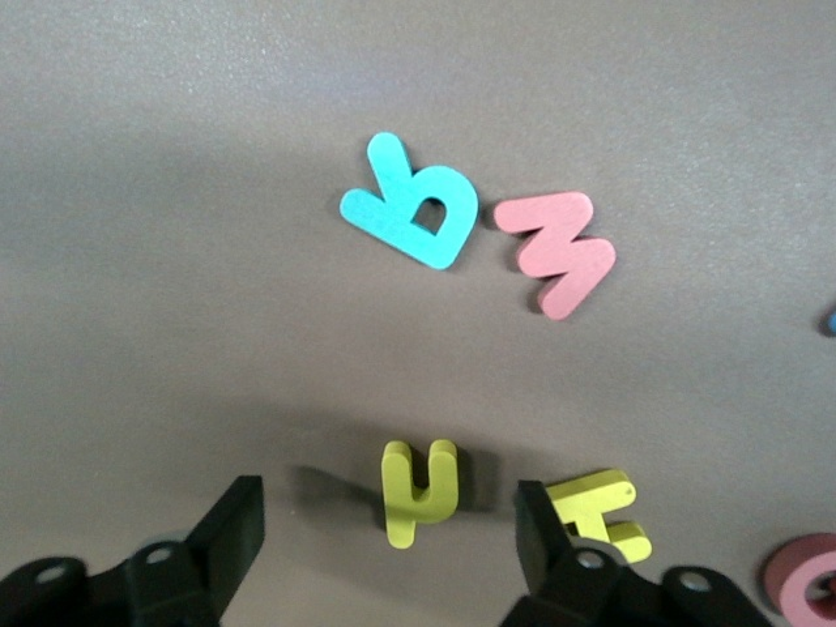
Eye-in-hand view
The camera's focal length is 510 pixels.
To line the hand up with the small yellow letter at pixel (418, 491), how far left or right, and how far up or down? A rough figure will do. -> right 9mm / up 8mm
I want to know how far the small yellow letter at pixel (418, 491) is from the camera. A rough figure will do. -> ~160mm
